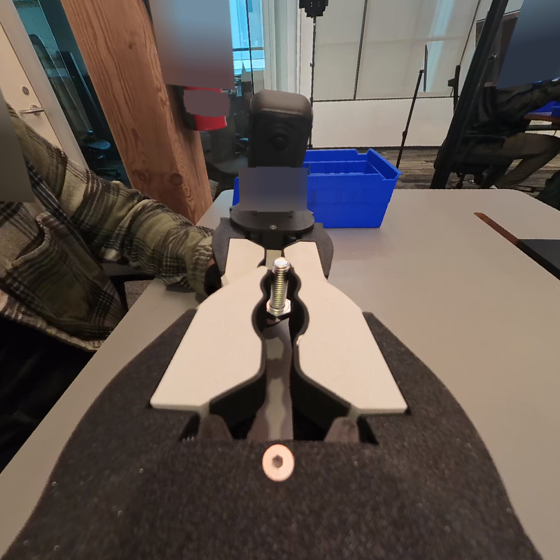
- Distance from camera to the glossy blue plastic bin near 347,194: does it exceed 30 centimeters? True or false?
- True
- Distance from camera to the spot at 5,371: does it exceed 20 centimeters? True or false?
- True
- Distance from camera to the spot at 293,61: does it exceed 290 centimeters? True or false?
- True
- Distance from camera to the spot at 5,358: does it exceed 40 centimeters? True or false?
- False
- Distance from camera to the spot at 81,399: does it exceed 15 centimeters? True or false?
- True
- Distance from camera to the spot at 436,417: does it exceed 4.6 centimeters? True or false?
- True
